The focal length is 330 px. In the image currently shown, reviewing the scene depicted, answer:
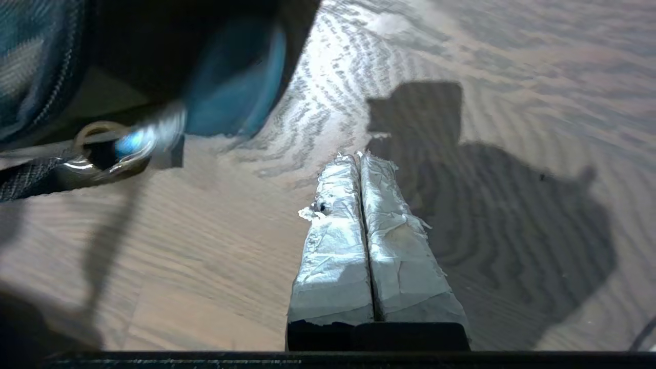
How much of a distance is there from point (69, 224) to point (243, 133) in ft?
0.624

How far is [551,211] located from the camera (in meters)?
0.261

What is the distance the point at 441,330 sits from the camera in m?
0.066

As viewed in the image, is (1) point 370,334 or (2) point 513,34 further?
(2) point 513,34

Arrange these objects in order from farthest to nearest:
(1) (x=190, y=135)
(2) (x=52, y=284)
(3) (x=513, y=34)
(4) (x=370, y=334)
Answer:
1. (2) (x=52, y=284)
2. (1) (x=190, y=135)
3. (3) (x=513, y=34)
4. (4) (x=370, y=334)

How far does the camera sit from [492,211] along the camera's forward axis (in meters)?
0.265

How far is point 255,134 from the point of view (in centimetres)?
26.4

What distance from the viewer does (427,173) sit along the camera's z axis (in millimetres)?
261

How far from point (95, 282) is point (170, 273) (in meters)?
0.080

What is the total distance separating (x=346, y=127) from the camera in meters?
0.256

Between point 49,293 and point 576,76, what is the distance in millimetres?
500

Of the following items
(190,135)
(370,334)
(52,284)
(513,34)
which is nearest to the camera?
(370,334)

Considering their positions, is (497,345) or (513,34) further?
(497,345)

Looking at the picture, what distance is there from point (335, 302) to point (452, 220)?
0.726 feet

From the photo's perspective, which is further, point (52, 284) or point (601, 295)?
point (52, 284)

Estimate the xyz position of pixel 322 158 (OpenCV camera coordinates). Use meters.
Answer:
(-0.007, -0.022, 0.265)

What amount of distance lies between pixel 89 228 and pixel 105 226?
1.7 cm

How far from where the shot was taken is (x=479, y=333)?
29.7cm

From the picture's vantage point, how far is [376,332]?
65 millimetres

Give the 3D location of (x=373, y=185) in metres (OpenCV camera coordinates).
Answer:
(0.013, 0.000, 0.102)

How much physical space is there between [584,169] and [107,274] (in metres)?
0.423

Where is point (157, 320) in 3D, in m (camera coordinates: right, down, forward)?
(-0.171, 0.132, 0.323)

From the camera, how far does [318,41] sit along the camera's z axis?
241 millimetres
